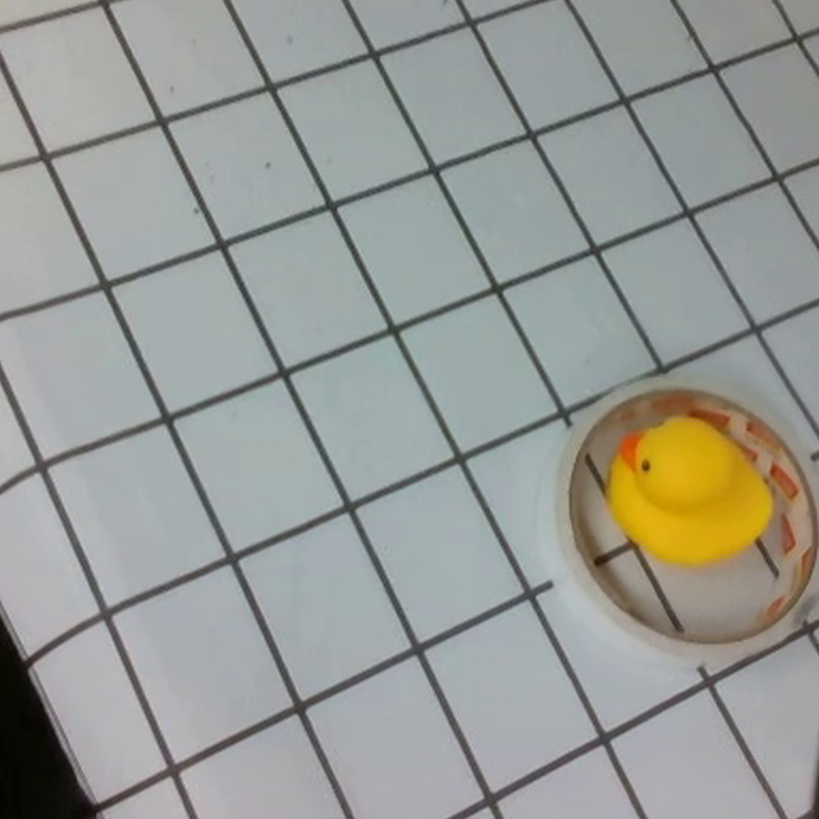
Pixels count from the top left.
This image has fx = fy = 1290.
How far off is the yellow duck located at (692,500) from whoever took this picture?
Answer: About 388 mm
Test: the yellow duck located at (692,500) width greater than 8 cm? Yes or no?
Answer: No
